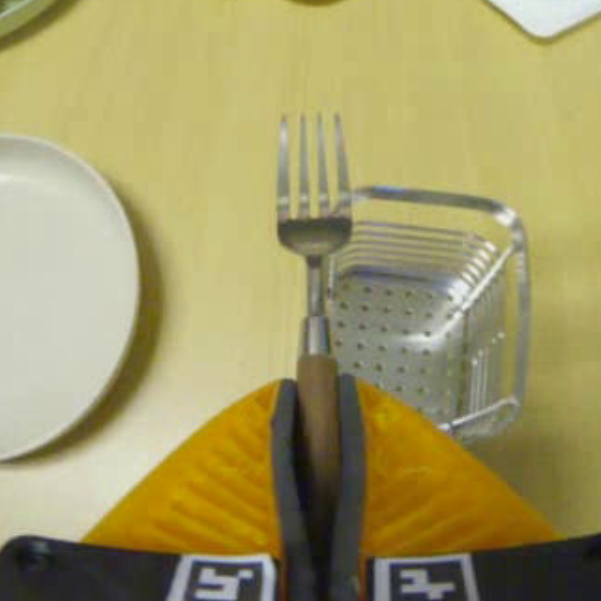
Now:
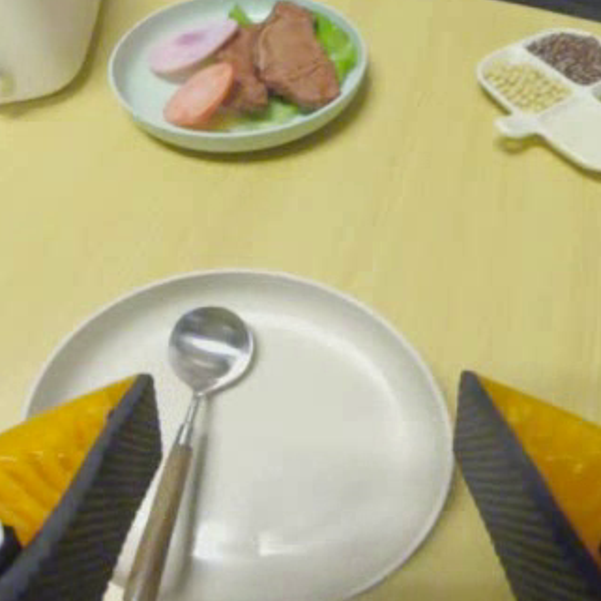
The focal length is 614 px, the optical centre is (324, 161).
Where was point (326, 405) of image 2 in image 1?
[48, 243]
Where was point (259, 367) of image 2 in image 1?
out of view
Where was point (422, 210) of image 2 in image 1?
[134, 62]
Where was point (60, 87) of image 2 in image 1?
out of view
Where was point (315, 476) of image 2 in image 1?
[46, 309]
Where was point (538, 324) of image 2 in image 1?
[243, 142]
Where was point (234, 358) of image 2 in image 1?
out of view
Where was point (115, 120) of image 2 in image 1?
out of view
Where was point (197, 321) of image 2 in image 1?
out of view
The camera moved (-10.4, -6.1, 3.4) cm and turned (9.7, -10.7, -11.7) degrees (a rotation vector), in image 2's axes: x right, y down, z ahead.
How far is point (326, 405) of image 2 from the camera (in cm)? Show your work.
Match in image 1: (48, 243)
Lens distortion: too large to triangulate
Depth ≈ 28.5 cm
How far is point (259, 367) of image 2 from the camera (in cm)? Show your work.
Match in image 1: out of view, so can't triangulate
Depth ≈ 30.3 cm
